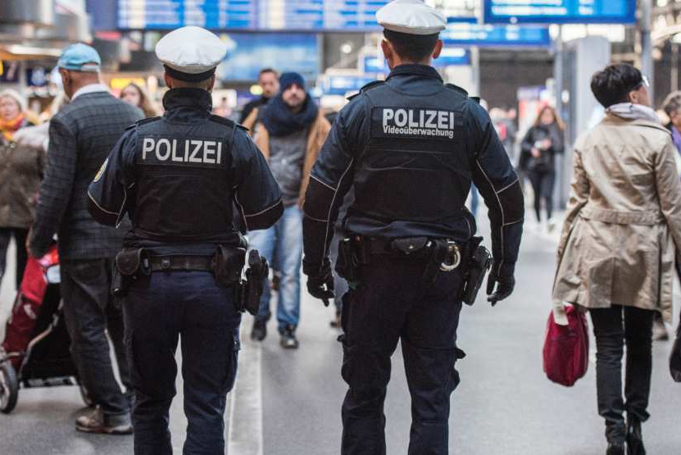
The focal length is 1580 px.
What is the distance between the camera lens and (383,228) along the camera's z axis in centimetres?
516

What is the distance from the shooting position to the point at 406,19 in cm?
513

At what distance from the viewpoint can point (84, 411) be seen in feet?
26.6

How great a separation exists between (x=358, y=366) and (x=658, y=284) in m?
1.92

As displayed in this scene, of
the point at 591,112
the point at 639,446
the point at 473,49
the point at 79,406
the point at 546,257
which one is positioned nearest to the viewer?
the point at 639,446

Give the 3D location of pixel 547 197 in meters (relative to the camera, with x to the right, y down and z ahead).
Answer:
(2.89, -0.41, 22.08)

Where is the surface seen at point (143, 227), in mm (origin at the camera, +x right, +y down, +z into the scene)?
(-653, 0, 5254)

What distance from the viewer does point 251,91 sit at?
7265 centimetres

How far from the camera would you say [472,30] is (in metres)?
26.9

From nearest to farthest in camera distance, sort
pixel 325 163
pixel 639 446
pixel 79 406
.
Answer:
pixel 325 163 → pixel 639 446 → pixel 79 406

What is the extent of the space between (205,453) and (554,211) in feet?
75.9

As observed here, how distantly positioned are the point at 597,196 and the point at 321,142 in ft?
13.9

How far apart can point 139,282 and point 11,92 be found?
7.10 meters

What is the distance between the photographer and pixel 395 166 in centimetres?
512

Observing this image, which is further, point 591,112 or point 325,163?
point 591,112

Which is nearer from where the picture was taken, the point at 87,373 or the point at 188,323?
the point at 188,323

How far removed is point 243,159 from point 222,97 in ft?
145

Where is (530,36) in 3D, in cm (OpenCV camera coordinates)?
(323, -324, 2693)

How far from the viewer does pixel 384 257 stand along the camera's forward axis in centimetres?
516

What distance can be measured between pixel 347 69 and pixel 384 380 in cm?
6942

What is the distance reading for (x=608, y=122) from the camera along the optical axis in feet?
22.0

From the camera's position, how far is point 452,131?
512cm

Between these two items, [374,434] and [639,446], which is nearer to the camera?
[374,434]
